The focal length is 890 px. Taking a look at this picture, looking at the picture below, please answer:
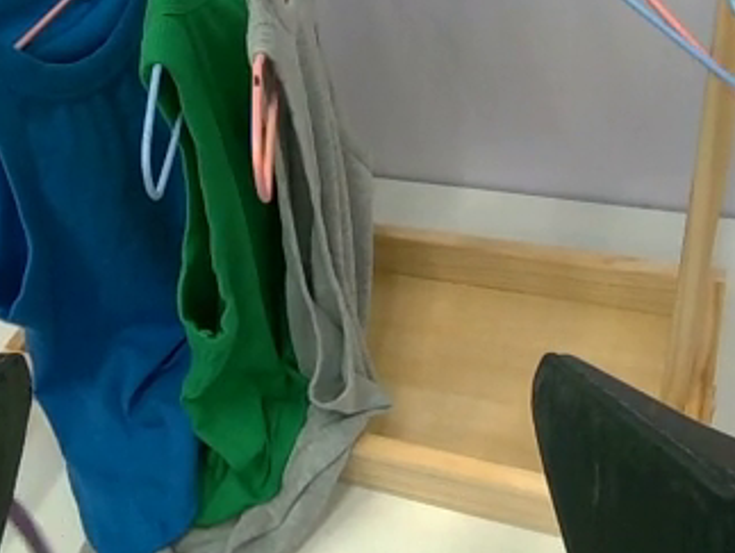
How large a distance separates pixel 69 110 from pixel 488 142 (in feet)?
1.471

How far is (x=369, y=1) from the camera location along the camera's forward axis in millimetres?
804

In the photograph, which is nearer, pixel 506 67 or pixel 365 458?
pixel 365 458

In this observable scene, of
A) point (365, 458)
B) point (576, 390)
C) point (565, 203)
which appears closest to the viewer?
point (576, 390)

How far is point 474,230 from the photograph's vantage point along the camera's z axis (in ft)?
2.889

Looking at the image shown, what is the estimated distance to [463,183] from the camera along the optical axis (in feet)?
3.044

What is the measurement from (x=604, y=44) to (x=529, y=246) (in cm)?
18.2

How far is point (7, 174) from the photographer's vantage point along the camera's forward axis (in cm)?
52.4

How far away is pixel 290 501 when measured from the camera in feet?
2.113

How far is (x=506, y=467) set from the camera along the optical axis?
2.069 ft

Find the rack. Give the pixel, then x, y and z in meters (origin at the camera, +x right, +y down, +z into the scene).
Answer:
(440,476), at (0.050, 0.142, 0.643)

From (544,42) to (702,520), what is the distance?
2.403ft

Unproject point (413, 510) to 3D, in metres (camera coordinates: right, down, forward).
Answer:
(0.032, 0.173, 0.668)

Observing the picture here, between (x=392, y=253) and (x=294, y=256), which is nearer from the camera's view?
(x=294, y=256)

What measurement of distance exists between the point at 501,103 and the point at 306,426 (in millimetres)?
371

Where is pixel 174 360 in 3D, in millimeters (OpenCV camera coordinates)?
(-151, 65, 687)

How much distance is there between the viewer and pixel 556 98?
82.0 centimetres

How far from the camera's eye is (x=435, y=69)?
837mm
